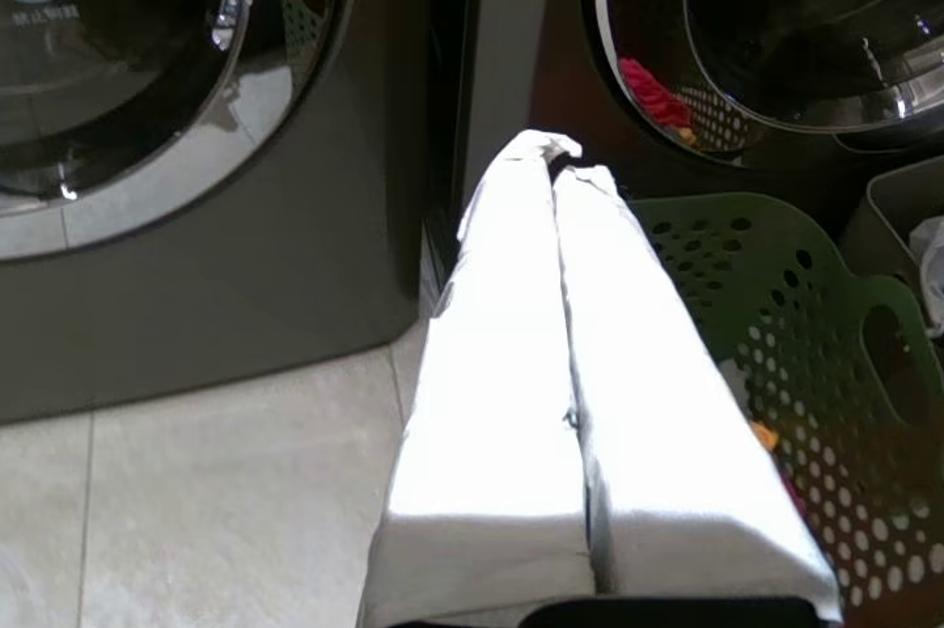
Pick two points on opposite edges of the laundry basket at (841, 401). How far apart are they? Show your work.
Actual span ≈ 37.4 cm
Edges: (746, 193), (943, 621)
Span in the image = sqrt((943 - 746)^2 + (621 - 193)^2) = 471 px
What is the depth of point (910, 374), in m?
0.657
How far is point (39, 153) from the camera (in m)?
0.635
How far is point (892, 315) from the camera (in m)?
0.681
